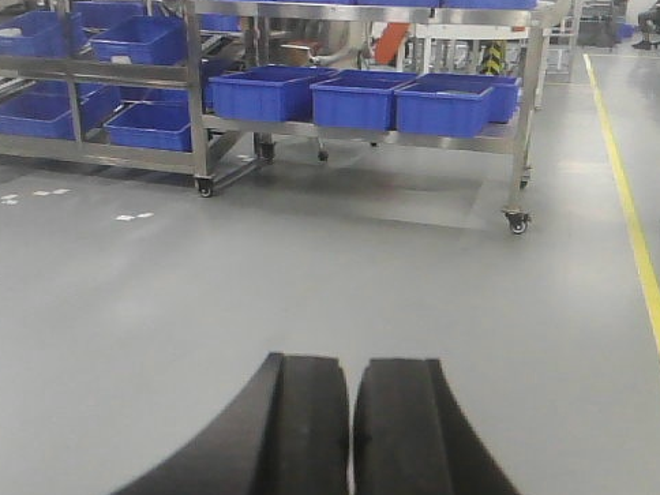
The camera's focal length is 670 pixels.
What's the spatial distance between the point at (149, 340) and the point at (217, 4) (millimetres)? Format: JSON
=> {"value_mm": 1580}
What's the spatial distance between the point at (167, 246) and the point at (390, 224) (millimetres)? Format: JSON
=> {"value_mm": 916}
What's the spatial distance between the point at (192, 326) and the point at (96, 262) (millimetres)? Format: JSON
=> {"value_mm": 627}
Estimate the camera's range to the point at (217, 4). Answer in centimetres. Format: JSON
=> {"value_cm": 285.8}
